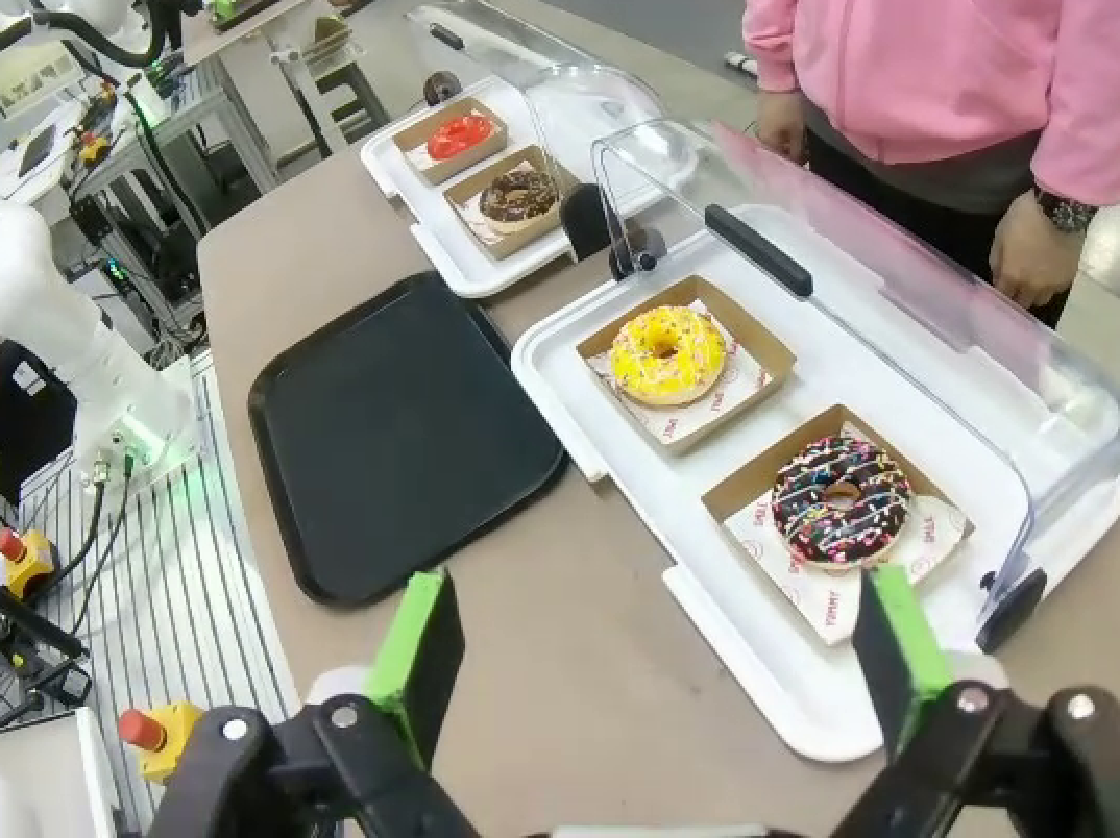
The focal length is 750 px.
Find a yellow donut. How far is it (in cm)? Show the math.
Pixel: (666, 357)
Opposite edges: (610, 356), (724, 356)
Apparent span = 724 - 610 = 114 px
True span ≈ 9.4 cm
Depth = focal length * true span / apparent span = 750 * 9.4 / 114 = 61.8 cm
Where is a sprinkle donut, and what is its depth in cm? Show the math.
Pixel: (843, 493)
Opposite edges: (772, 503), (908, 503)
Apparent span = 908 - 772 = 136 px
True span ≈ 9.1 cm
Depth = focal length * true span / apparent span = 750 * 9.1 / 136 = 50.2 cm
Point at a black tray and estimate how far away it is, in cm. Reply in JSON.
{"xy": [403, 440], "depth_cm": 65.8}
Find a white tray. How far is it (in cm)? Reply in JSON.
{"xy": [806, 682], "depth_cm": 43.2}
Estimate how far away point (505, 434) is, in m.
0.64
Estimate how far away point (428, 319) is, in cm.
76.1
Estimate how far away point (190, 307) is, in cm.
234.0
